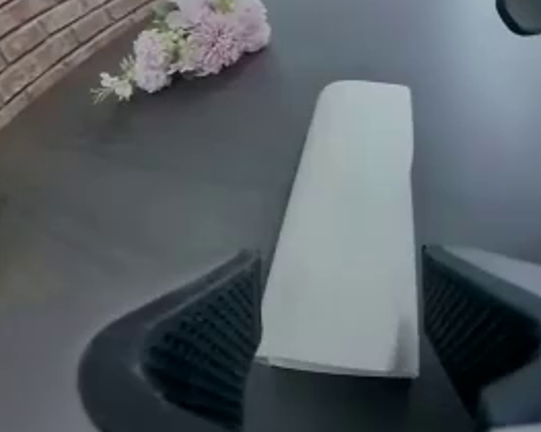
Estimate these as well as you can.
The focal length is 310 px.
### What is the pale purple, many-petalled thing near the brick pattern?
It is a bunch of flowers, possibly artificial.

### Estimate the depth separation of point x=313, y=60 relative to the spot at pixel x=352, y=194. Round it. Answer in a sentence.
The depth of point x=313, y=60 minus the depth of the spot at pixel x=352, y=194 comes out to 5 inches.

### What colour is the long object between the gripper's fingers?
White or very light grey

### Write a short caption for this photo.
A robot gripper's black ribbed fingers on either side of a long white folded item on a dark surface, with flowers beyond.

